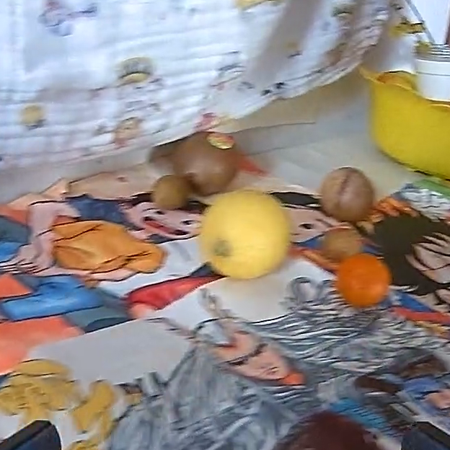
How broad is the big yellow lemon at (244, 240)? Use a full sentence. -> To grasp the big yellow lemon at (244, 240), the gripper must open about 5.4 cm.
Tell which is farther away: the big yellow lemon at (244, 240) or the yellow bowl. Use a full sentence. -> Comparing the big yellow lemon at (244, 240) with the yellow bowl, the object at greater depth is the yellow bowl.
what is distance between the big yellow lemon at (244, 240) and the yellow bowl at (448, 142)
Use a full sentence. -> The vector from the big yellow lemon at (244, 240) to the yellow bowl at (448, 142) has a length of 36.6 cm.
